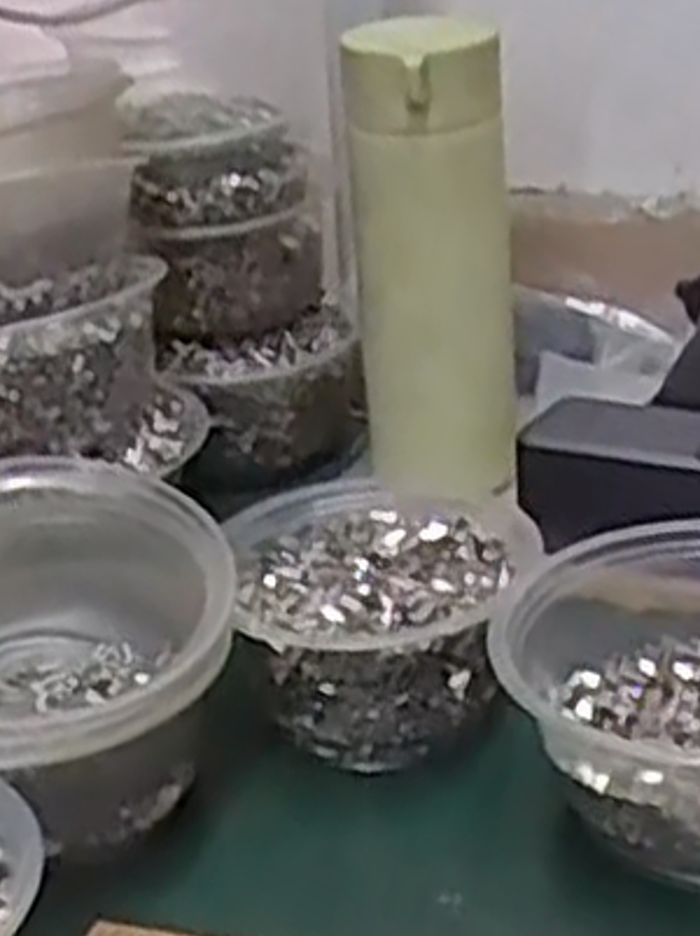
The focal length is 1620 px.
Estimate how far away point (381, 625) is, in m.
0.537
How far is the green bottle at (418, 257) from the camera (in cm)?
67.9
